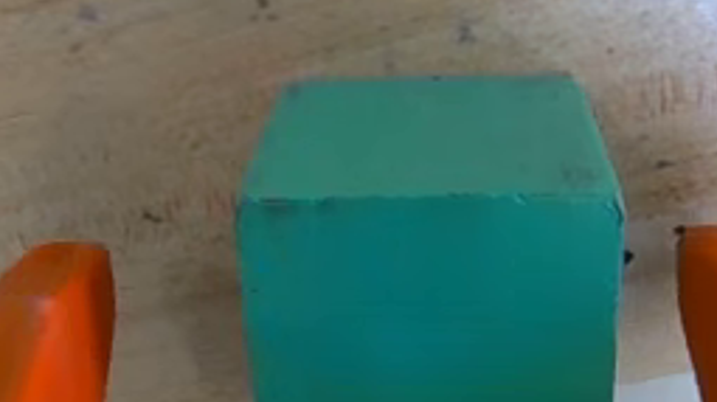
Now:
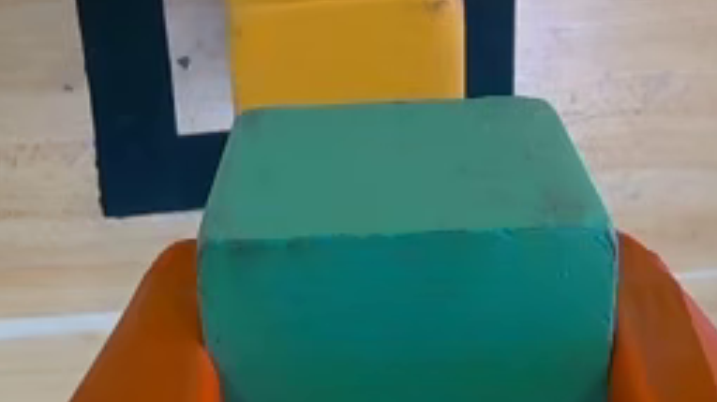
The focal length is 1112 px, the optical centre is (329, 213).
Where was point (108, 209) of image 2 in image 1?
out of view
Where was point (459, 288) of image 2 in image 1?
moved
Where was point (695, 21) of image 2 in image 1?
out of view
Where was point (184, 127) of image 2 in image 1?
out of view
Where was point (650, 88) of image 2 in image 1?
out of view
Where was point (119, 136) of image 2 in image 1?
out of view
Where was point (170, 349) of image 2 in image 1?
on the gripper
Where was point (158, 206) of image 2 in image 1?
out of view
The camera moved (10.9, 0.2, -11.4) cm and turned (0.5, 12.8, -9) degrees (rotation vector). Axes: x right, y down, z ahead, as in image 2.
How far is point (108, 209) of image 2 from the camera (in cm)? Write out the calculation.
Match in image 1: out of view, so can't triangulate
Estimated depth ≈ 27.5 cm
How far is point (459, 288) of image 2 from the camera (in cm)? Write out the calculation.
Match in image 1: it moved, so can't triangulate
Estimated depth ≈ 11.3 cm
